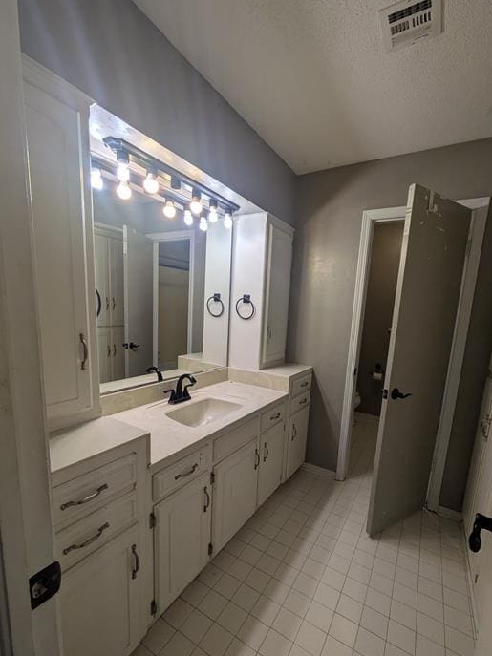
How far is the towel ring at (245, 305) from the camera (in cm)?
218.6
